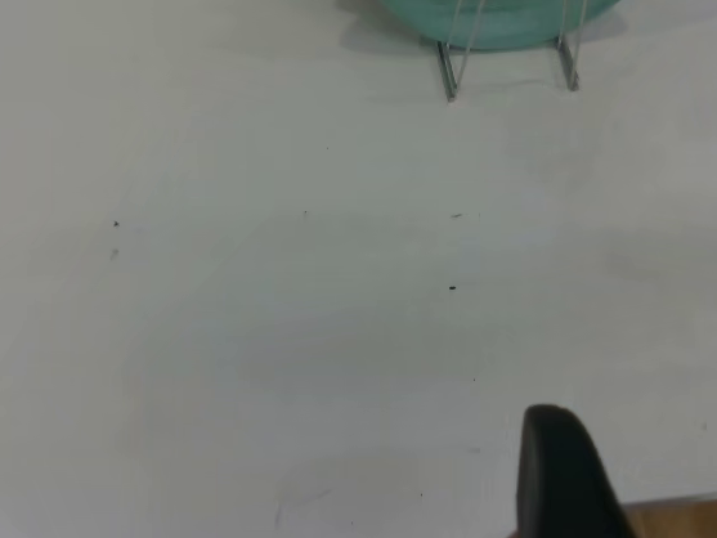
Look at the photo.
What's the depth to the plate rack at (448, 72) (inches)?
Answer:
The depth is 21.5 inches.
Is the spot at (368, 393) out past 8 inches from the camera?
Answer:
Yes.
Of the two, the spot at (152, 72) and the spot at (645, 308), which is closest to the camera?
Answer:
The spot at (645, 308) is closest.
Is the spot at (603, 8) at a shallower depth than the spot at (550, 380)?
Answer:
No.
